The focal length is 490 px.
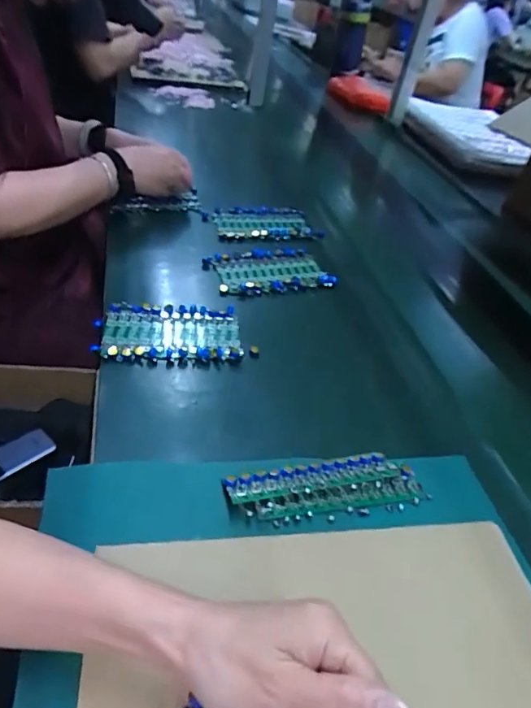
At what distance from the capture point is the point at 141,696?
1.009 feet

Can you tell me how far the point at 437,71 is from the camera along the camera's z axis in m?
2.281

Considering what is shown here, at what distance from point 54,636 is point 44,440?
43.1 cm

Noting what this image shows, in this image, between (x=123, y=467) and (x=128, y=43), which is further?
(x=128, y=43)

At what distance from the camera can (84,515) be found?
43.3cm

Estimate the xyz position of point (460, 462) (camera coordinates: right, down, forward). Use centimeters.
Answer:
(19.4, 10.9, 49.1)

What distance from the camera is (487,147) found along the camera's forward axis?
4.386 feet

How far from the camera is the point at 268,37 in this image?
2155 millimetres

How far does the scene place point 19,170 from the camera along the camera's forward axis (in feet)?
2.198

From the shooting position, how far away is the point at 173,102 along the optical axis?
1340 mm

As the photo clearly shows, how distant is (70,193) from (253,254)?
0.272 m

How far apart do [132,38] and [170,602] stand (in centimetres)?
168.9

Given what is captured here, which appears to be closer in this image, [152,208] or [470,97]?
[152,208]

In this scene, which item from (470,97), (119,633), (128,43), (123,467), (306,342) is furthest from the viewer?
(470,97)

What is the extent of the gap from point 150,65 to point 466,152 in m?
0.954

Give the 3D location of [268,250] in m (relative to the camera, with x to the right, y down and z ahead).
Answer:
(0.005, -0.160, 0.767)

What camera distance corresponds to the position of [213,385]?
564mm

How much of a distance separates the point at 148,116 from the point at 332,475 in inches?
49.45

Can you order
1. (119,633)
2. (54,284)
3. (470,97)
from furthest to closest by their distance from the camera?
(470,97) > (54,284) > (119,633)

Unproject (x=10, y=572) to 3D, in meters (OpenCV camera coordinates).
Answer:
(-0.153, 0.131, 0.290)

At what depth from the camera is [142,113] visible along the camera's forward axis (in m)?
1.371

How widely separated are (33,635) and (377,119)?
1585 millimetres

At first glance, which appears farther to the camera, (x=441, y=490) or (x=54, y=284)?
(x=54, y=284)
